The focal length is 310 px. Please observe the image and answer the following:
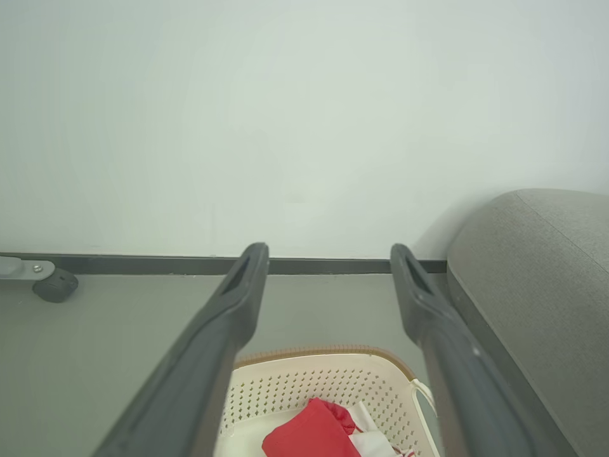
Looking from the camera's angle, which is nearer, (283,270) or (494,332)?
(494,332)

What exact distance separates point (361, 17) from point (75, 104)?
1.355 feet

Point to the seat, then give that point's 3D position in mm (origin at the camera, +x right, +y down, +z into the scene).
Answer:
(553, 285), at (405, 92, 457)

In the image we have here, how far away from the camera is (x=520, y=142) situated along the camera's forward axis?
1.945ft

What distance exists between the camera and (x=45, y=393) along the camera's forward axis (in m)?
0.448

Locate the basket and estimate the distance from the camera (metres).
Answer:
[325, 350], 0.415 metres

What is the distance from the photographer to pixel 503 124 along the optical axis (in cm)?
56.2

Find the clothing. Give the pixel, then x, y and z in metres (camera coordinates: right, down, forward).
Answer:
(309, 434), at (0.008, 0.285, 0.407)

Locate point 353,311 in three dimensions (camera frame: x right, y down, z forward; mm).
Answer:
(113, 188, 676)

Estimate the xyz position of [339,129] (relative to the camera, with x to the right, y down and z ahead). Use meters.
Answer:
(0.061, -0.168, 0.525)

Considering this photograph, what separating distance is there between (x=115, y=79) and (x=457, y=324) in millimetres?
511

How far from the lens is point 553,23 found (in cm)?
45.3

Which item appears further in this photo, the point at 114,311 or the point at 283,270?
the point at 283,270

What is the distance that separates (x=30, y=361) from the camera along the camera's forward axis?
47.9 cm

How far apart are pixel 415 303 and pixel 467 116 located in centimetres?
57.0

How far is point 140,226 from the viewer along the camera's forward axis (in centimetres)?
58.8

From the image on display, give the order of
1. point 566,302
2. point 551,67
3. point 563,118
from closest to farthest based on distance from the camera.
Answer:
point 566,302
point 551,67
point 563,118

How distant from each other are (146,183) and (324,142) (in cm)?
30.9

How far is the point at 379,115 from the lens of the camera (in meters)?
0.519

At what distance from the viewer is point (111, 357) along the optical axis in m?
0.509
